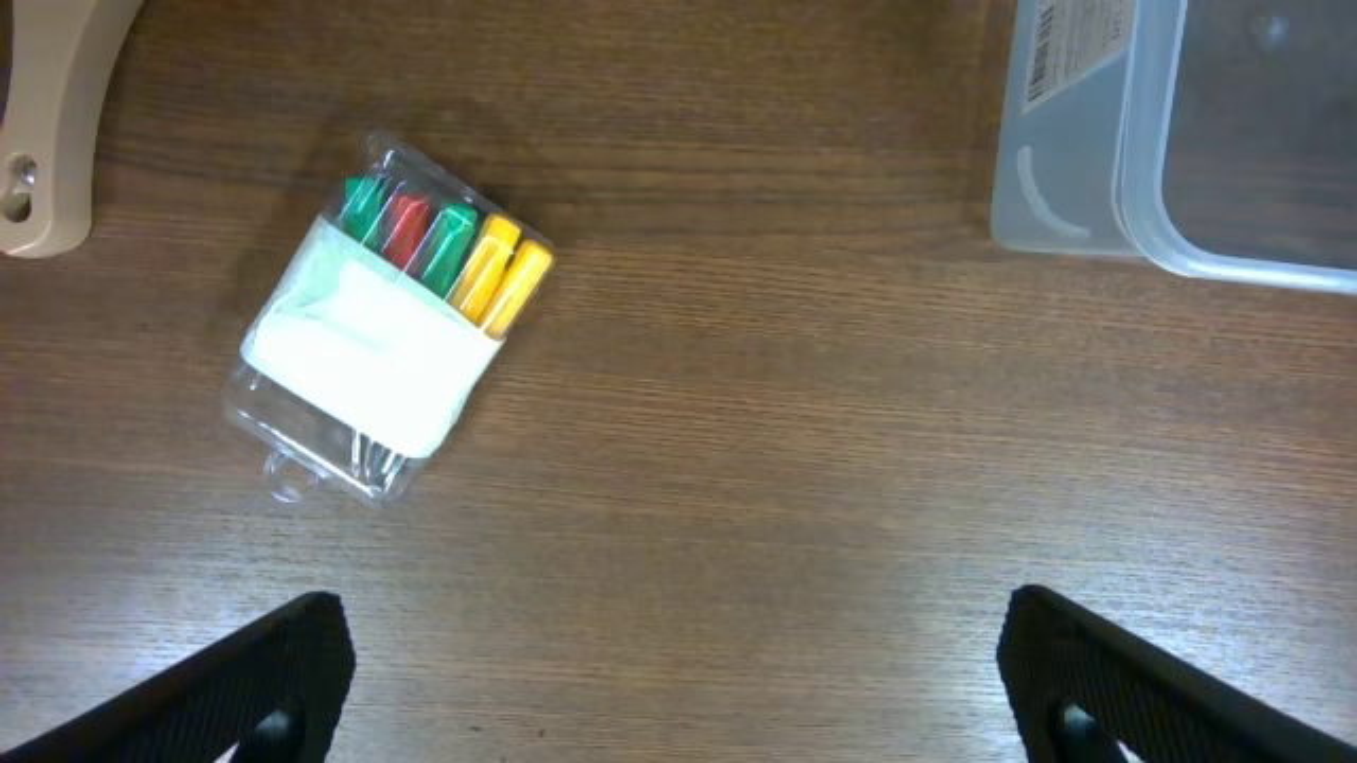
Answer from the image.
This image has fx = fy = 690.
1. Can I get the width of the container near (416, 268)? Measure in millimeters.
69 millimeters.
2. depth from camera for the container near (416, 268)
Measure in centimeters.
22.2 centimeters.
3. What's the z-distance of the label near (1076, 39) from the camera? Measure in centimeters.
19.0 centimeters.
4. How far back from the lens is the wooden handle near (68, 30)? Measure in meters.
0.221 meters.
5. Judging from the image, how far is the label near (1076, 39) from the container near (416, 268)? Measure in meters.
0.207 meters.
